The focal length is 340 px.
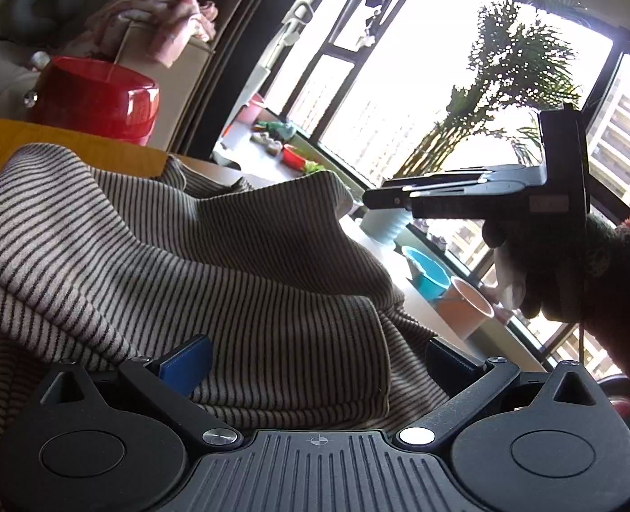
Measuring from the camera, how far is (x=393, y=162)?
8.399ft

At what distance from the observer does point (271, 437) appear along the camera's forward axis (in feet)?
0.201

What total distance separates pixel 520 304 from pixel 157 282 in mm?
270

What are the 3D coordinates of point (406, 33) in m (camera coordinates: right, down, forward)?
(0.813, -1.988, 2.422)

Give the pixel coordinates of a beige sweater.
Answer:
[208,267]

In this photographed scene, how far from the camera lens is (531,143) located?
1.675 meters

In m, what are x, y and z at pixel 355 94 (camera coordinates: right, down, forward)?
(0.374, -1.492, 2.829)

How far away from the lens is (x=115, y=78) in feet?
1.415

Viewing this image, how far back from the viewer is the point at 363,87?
9.088 ft

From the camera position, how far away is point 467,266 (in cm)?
205.9

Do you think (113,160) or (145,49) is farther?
(145,49)

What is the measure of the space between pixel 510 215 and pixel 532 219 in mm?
19

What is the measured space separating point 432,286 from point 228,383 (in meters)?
1.705

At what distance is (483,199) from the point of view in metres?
0.216

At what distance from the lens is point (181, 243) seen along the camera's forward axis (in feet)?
0.620

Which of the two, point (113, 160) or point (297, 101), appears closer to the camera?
point (113, 160)

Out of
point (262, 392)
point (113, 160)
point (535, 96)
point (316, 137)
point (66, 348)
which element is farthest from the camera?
point (316, 137)

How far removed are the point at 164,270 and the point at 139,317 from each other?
0.029m
